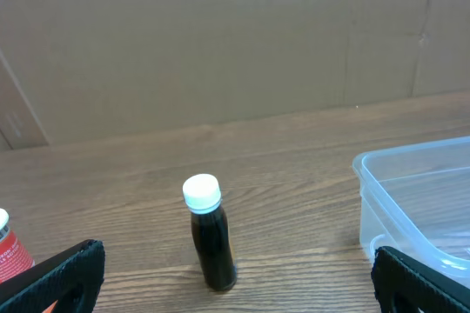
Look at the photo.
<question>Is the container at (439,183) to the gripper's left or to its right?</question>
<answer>My answer: right.</answer>
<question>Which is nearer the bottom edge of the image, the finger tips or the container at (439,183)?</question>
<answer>The finger tips are nearer the bottom of the image than the container at (439,183).</answer>
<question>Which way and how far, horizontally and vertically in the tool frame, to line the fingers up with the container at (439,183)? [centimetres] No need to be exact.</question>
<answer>It's 21cm to the right and 8cm down.</answer>
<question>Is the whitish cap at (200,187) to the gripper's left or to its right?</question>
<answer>My answer: left.</answer>
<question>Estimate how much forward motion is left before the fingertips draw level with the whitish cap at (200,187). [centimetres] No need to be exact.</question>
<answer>13cm from the fingertips.</answer>
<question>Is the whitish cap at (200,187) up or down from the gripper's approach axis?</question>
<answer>Move down.</answer>
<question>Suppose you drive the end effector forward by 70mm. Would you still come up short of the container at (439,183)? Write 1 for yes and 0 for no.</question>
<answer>1</answer>
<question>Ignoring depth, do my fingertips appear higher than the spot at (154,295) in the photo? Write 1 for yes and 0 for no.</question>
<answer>1.</answer>
